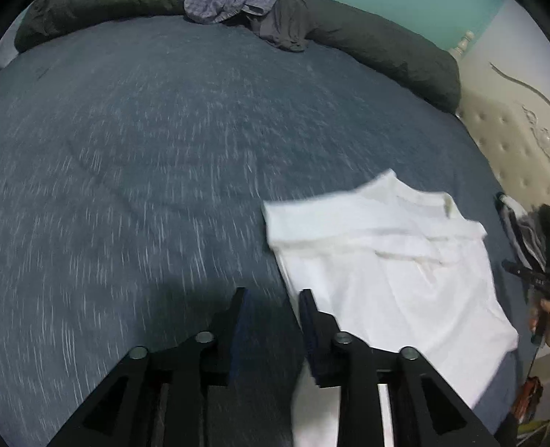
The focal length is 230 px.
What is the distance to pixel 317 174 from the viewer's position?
0.23m

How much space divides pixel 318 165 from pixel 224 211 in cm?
12.4

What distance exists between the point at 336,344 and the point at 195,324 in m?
0.09

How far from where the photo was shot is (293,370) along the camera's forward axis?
13.2 cm

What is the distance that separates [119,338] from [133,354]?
6.7 cm

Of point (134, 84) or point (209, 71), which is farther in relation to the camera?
point (209, 71)

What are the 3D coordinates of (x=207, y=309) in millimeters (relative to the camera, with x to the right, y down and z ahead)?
(-43, 54, 133)

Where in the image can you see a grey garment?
(283, 25)

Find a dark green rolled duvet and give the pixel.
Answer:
(381, 47)

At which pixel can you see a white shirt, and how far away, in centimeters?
(399, 262), 19.9 centimeters

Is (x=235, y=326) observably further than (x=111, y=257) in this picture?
No

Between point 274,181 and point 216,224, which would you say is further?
point 274,181

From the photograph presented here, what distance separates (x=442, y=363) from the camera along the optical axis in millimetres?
168

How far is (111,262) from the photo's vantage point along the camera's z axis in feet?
0.40

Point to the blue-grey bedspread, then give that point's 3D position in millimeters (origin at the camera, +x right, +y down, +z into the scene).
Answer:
[144, 168], at (-107, -47, 163)

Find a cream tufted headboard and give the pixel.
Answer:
[509,142]

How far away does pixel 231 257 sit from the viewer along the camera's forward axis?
0.16 metres

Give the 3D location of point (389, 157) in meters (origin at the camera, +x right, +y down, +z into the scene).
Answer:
(0.188, -0.111, 0.330)

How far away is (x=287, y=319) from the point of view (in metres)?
0.15

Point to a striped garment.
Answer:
[517, 223]

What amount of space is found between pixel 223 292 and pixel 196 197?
0.07 m

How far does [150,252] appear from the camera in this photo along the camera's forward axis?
0.446 ft

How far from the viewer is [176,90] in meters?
0.23
